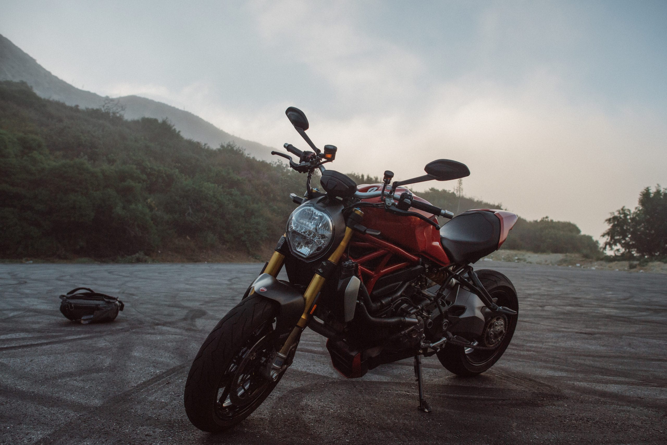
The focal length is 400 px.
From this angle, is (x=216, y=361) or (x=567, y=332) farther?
(x=567, y=332)

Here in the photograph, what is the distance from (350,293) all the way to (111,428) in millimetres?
1501

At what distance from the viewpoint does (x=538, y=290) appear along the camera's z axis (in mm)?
9758

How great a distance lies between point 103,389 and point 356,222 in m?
2.11

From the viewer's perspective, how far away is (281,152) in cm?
284

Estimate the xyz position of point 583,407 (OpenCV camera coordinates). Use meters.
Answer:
(1.75, 1.30, 2.84)

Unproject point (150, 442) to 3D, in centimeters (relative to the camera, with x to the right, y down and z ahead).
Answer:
(-95, 114, 209)

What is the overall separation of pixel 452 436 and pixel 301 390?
107 cm

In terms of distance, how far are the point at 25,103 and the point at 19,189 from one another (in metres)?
15.4

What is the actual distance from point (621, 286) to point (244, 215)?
1747 cm

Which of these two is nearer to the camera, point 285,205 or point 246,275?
point 246,275

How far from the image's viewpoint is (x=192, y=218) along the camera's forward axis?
1989 cm

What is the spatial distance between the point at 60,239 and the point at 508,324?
16.1 metres

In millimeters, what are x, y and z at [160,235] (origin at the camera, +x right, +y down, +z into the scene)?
(-7678, 567, 17953)

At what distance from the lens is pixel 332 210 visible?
7.63 ft

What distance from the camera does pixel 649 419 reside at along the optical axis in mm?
2662

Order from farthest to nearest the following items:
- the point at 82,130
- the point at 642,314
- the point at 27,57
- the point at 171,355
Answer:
the point at 27,57, the point at 82,130, the point at 642,314, the point at 171,355

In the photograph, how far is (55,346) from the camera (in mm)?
3691

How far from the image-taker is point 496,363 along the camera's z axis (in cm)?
384

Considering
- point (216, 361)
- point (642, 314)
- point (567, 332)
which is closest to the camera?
point (216, 361)

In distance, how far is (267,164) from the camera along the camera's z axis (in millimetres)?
33750

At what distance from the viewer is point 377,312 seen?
2.54 metres

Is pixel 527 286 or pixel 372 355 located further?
pixel 527 286
